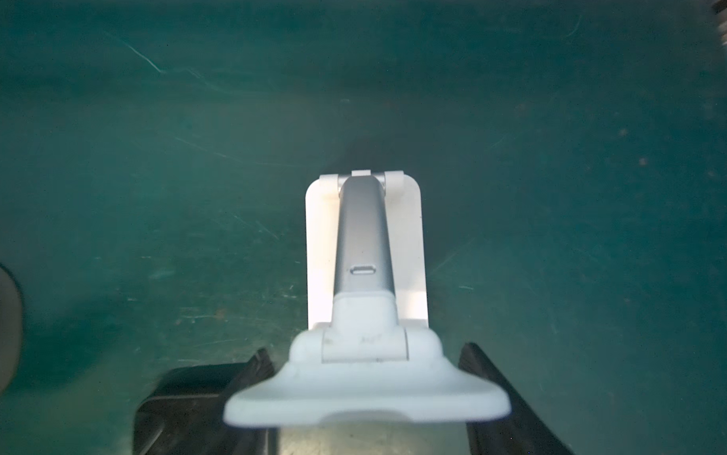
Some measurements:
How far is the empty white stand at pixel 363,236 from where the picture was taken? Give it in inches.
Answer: 4.1 inches, roughly.
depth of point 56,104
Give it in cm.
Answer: Point 56,104 sits about 15.3 centimeters away.
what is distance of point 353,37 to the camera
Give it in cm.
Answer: I'd estimate 16.5 centimeters.
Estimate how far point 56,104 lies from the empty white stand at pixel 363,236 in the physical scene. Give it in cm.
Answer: Close to 20.6 centimeters.
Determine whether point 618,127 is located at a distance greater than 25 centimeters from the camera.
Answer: No.
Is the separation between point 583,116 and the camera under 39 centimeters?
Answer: Yes.
